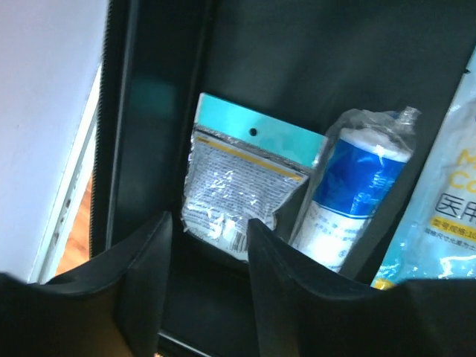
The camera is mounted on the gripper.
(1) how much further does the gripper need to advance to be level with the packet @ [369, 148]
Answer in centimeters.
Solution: About 3 cm.
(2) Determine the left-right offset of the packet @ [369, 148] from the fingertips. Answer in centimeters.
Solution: Right: 7 cm.
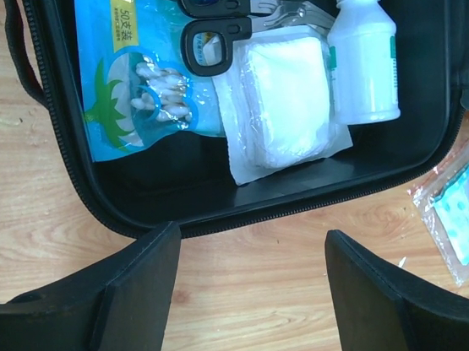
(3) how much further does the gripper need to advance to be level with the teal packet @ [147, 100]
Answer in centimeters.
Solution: About 8 cm.
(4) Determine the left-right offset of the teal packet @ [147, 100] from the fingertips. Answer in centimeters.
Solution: Left: 6 cm.
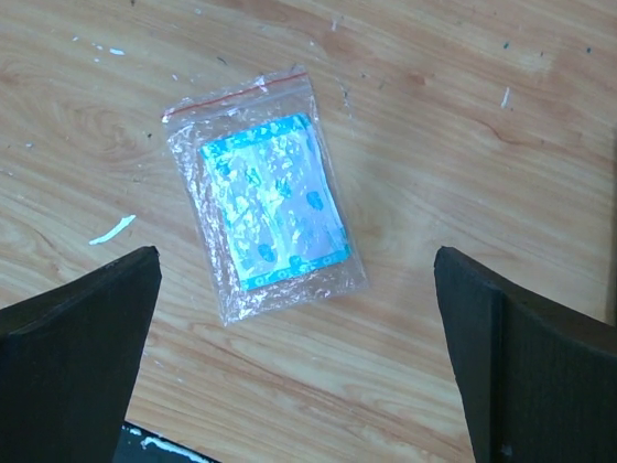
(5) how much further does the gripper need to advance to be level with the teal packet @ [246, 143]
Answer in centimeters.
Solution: About 12 cm.
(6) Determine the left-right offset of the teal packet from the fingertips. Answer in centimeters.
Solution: Left: 3 cm.
